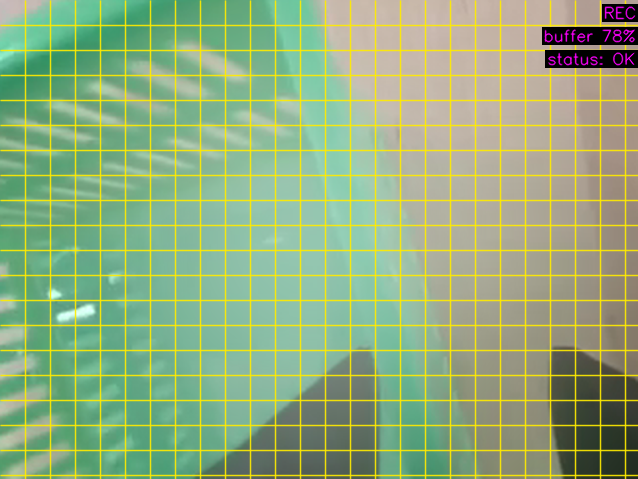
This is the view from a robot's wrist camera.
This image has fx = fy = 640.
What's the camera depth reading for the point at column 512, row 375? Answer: Roughly 12.3 centimeters
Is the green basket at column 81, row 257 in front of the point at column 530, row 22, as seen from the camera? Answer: No
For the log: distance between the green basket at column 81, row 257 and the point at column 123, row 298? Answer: Roughly 1.3 centimeters
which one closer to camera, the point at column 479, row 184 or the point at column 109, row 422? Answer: The point at column 479, row 184
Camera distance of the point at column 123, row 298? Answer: Roughly 14.7 centimeters
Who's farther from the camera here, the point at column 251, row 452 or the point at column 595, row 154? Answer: The point at column 595, row 154
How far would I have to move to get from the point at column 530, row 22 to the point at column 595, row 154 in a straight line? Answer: Roughly 2.7 centimeters
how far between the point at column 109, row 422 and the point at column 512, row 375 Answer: Roughly 9.2 centimeters
